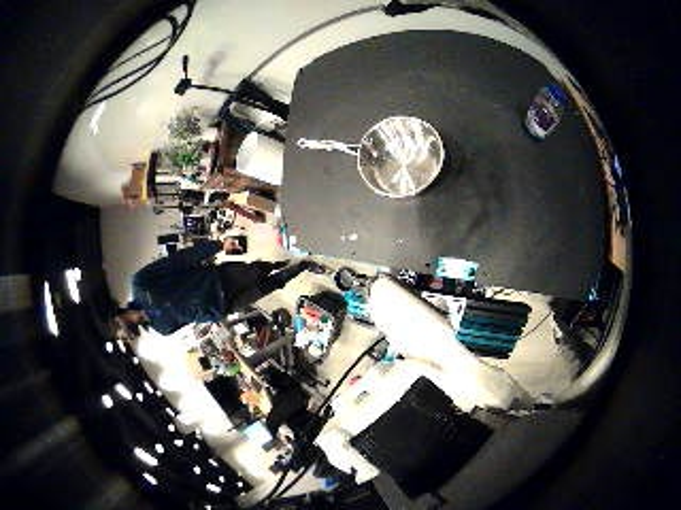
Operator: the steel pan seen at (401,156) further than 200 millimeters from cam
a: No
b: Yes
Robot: b
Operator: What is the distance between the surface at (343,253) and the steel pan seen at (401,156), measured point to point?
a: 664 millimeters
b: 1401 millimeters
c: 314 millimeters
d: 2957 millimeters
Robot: c
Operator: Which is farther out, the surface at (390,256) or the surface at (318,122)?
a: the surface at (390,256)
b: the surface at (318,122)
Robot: b
